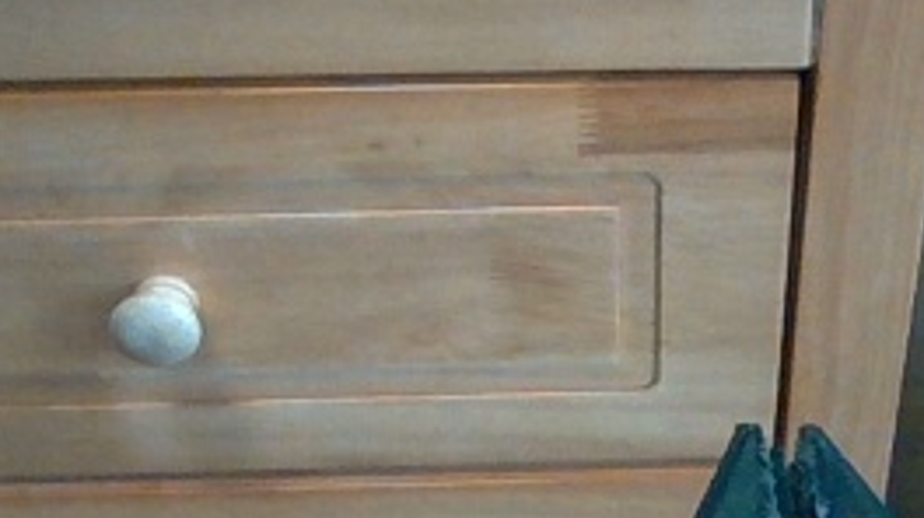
**Before the grasp: does the knob at (159, 320) fit within a 0.06 m grip aperture? Return a boolean.**
true

**Please tell me the depth of the knob at (159, 320) as seen from the camera. Round it.**
0.39 m

